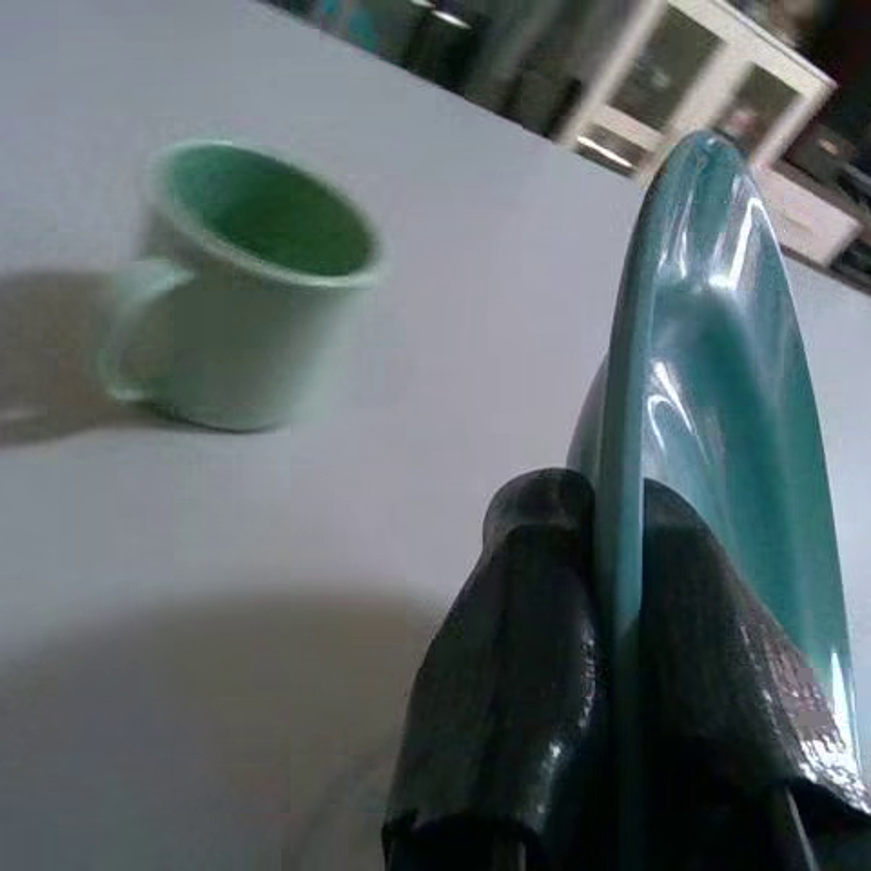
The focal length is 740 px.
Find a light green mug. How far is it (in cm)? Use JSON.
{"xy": [249, 287], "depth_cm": 23.6}
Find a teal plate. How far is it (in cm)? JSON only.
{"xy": [714, 362], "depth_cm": 20.0}
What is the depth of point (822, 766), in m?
0.061
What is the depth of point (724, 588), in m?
0.068
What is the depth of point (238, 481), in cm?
26.1
